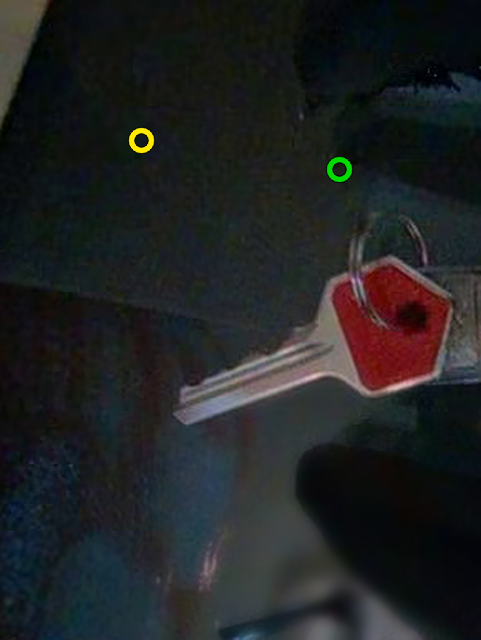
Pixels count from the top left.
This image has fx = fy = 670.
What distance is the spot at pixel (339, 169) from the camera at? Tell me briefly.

The spot at pixel (339, 169) is at a depth of 124 mm.

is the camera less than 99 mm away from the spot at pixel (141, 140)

Nope

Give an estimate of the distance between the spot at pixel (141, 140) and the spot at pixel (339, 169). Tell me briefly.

The distance from the spot at pixel (141, 140) to the spot at pixel (339, 169) is 42 mm.

